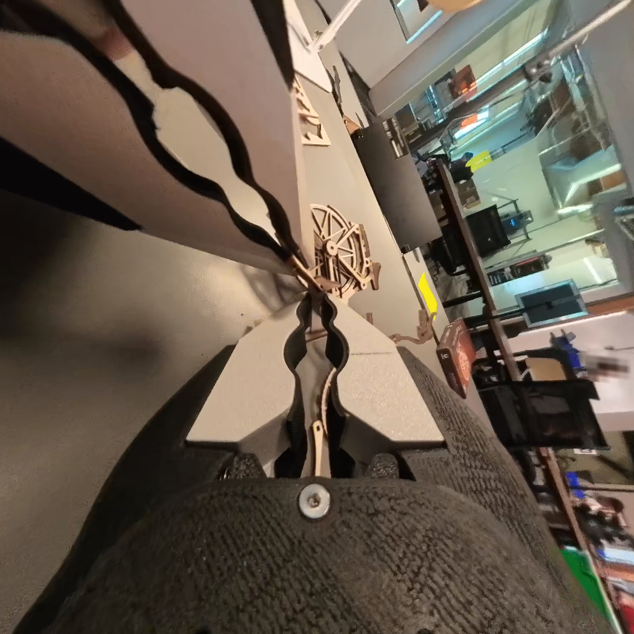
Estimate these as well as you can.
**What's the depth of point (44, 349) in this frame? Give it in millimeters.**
86 mm

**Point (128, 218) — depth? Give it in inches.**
3.0 in

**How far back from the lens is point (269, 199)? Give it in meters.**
0.091 m

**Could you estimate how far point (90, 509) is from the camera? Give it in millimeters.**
84 mm

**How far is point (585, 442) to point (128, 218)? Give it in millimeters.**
2401 mm

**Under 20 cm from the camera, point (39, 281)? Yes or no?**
yes

